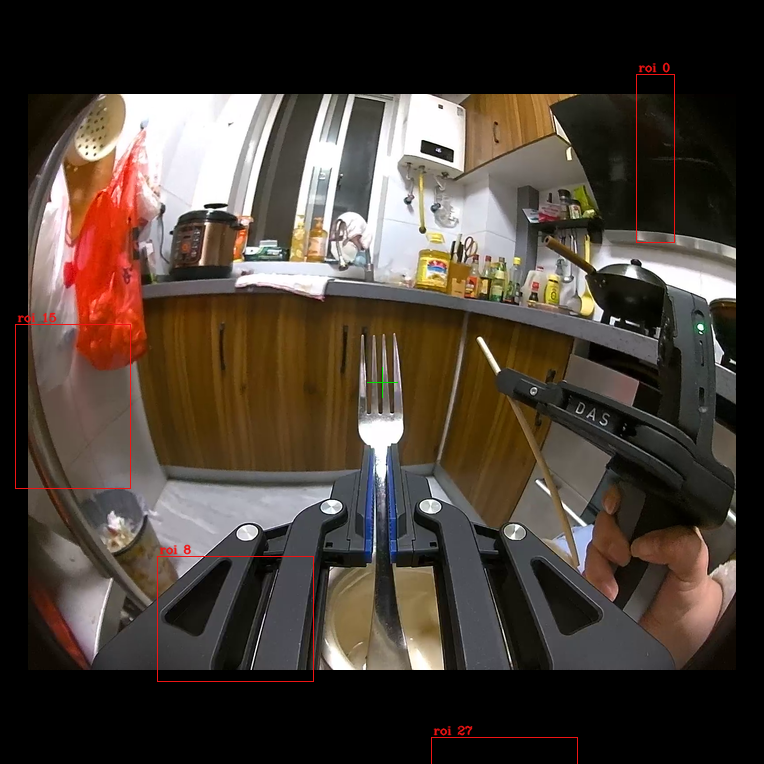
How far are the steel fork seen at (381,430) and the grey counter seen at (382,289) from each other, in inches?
29.5 in.
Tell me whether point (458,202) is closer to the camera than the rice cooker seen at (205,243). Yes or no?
No.
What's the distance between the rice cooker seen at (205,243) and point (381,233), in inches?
35.4 in.
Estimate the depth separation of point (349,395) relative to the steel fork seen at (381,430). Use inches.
31.3 in.
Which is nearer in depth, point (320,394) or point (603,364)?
Point (603,364).
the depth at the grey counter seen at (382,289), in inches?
32.0 in.
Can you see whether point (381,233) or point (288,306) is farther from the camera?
Point (381,233).
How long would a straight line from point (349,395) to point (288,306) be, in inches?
14.2 in.
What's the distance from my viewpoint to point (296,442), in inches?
37.2 in.
